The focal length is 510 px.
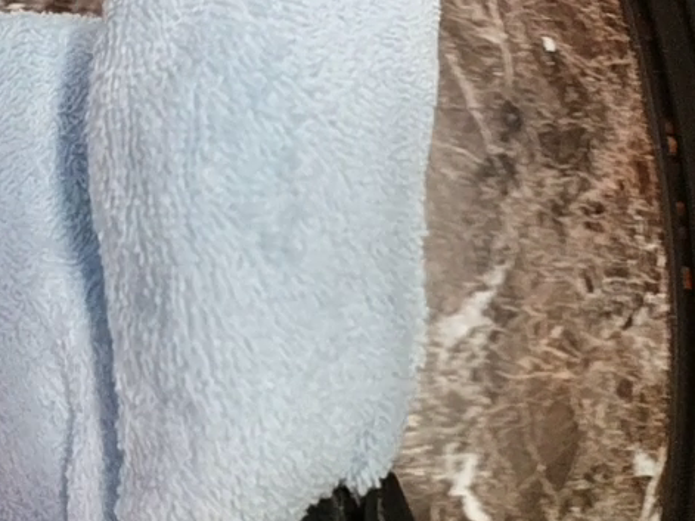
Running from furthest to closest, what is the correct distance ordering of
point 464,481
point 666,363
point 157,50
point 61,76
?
point 666,363 > point 464,481 > point 61,76 > point 157,50

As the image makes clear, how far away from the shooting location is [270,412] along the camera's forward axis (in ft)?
0.23

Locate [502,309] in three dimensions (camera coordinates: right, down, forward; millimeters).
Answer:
(41, 13, 131)

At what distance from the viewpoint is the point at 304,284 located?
0.07m

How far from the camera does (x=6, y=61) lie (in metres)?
0.09

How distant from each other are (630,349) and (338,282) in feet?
0.39

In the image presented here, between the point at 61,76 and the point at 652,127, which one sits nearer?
the point at 61,76

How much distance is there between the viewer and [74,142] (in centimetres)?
8.9

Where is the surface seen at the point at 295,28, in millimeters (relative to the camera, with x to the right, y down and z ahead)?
(-8, -35, 70)

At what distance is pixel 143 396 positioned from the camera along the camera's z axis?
7.5cm

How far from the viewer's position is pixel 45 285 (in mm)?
87

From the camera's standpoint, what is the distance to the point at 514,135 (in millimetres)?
135

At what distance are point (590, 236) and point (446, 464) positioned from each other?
7.8 centimetres

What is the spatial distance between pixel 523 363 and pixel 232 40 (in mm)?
110

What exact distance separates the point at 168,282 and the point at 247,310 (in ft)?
0.04

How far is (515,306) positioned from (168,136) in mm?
100

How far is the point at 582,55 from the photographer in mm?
144

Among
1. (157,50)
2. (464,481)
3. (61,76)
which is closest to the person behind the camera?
(157,50)

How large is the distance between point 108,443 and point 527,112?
0.14m

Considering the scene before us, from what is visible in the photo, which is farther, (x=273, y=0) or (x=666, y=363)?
(x=666, y=363)

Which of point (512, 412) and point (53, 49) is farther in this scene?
point (512, 412)

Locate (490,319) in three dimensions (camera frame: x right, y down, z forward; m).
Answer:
(0.038, 0.016, 0.130)

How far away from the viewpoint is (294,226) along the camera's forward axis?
0.07m
